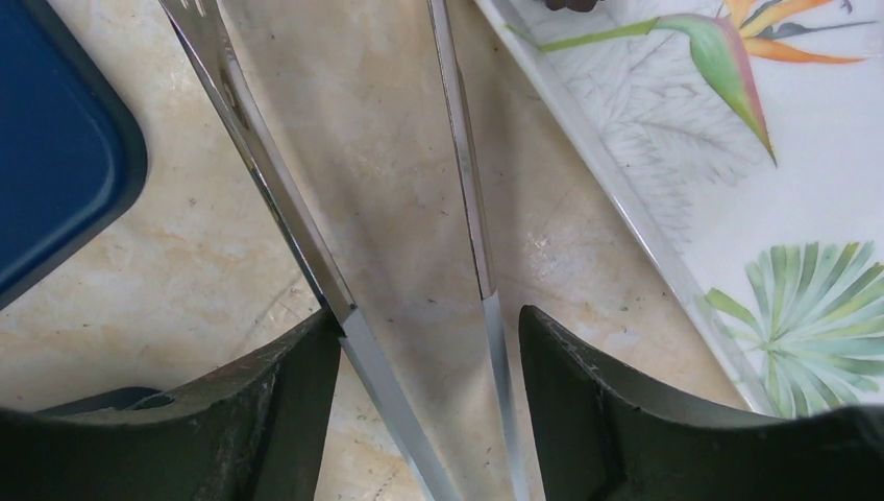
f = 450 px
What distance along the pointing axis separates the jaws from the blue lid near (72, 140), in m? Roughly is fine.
0.03 m
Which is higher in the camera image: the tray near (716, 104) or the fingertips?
the tray near (716, 104)
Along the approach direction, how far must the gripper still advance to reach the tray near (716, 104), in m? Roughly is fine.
0.04 m
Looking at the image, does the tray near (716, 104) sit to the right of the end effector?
yes
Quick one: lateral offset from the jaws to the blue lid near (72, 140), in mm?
left by 101 mm
